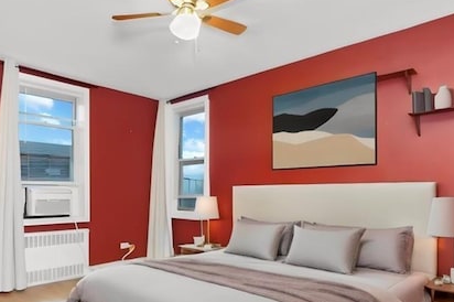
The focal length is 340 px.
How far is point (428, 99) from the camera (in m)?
2.961
